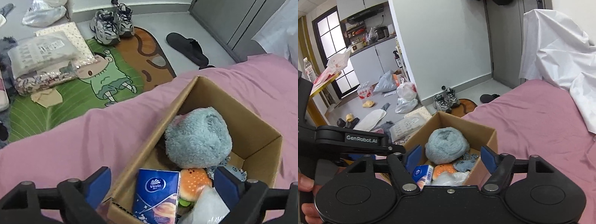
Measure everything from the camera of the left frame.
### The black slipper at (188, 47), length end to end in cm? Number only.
28.4

